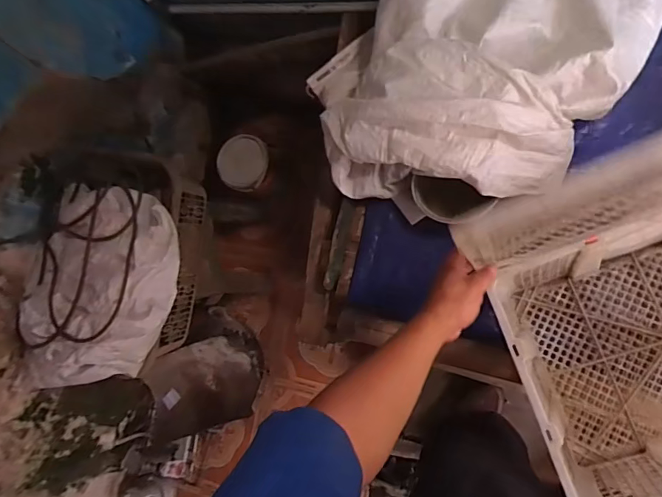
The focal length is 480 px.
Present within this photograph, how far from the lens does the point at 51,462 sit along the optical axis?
4.358 feet

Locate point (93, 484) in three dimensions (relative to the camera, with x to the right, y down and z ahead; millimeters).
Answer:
(-706, 704, 1463)

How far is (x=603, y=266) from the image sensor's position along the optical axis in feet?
2.612

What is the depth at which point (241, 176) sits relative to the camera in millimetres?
1547

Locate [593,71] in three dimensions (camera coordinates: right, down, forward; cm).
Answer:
(41.9, -28.2, 74.6)

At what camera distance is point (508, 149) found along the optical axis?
2.528ft

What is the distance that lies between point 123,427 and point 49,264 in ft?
2.100

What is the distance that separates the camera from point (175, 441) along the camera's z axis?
1.581 meters

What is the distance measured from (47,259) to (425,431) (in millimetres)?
1100

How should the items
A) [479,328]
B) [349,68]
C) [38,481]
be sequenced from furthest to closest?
[38,481]
[349,68]
[479,328]

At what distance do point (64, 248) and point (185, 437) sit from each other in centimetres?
75.6

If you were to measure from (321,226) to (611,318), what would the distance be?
23.05 inches

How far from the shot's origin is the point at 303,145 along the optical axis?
1593 millimetres

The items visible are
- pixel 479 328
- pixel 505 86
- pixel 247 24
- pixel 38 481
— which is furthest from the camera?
pixel 247 24

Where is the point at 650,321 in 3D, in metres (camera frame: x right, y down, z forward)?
(0.520, 0.118, 0.758)

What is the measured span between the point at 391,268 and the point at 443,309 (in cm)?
39.3

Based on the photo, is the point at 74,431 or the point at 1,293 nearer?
the point at 1,293

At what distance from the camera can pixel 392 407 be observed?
1.611 ft

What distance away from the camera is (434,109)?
76.0 centimetres

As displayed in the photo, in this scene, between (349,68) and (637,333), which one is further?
(349,68)

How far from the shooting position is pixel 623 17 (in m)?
0.771

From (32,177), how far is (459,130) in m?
1.082

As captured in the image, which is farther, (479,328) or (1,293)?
(1,293)
